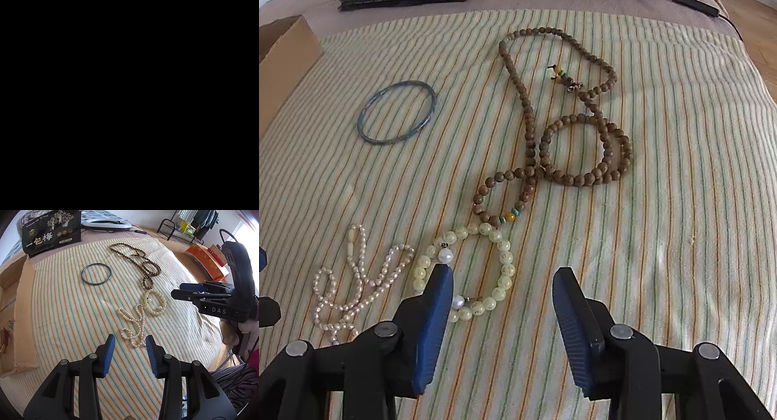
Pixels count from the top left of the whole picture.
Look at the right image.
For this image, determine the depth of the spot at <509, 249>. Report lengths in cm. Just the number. 17.9
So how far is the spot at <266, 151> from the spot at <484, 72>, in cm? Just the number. 23.0
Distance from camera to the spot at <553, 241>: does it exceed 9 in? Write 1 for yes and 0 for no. 0
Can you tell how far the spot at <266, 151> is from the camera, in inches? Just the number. 8.9
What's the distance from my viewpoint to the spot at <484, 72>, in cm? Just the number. 23.8
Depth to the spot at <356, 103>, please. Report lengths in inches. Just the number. 9.3
